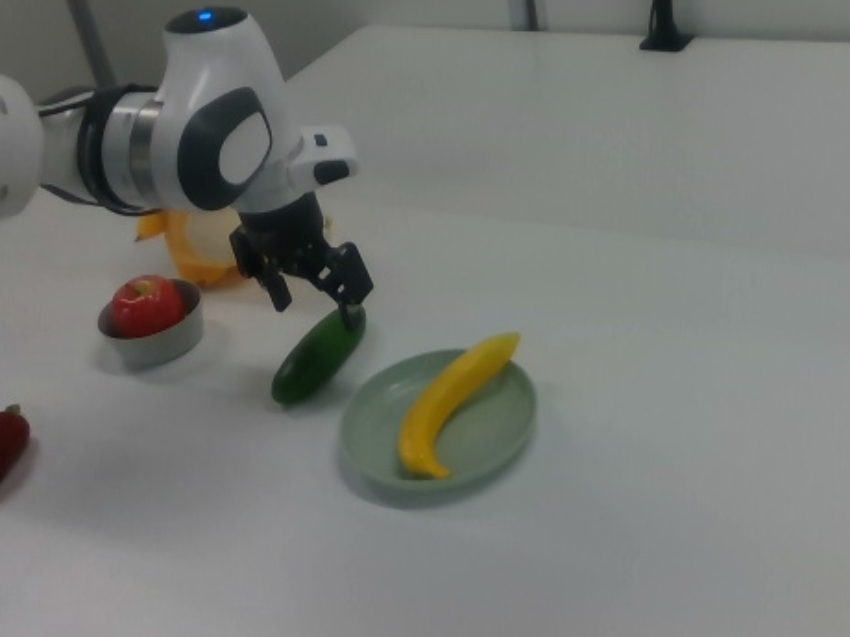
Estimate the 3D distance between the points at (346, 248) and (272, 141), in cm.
13.6
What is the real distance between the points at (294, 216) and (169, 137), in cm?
18.5
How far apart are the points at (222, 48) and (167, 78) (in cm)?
5.1
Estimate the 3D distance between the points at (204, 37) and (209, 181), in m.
0.121
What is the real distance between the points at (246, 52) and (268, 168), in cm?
10.9
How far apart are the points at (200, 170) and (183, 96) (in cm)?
6.2
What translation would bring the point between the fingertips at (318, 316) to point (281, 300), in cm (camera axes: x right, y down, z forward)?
-4.0, -1.7, 1.0
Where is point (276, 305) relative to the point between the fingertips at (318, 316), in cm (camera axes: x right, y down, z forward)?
-4.5, -1.1, 0.6
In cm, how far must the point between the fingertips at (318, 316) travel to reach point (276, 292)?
5.1
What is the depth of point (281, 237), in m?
1.051
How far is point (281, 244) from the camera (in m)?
1.056
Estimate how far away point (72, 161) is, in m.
0.914
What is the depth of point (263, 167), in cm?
99.5
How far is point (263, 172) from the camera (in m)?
0.998
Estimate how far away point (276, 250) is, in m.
1.061
